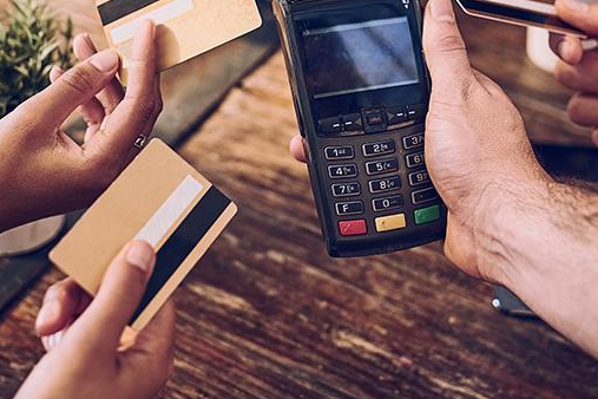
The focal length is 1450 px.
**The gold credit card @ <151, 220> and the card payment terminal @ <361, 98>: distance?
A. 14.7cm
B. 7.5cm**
A

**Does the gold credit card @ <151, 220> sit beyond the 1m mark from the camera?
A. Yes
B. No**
B

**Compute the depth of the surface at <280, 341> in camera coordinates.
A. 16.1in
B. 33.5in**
B

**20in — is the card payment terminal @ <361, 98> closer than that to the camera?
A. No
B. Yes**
A

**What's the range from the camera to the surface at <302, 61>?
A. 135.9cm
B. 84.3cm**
B

